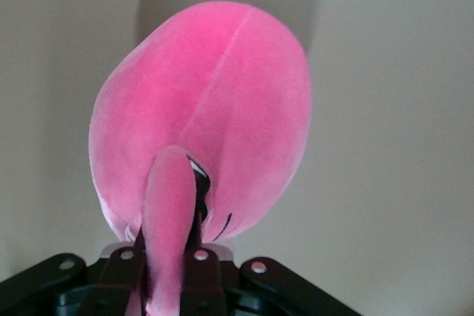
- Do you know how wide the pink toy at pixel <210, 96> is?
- Approximately 0.156 m.
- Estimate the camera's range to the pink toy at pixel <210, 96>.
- Approximately 0.175 m.
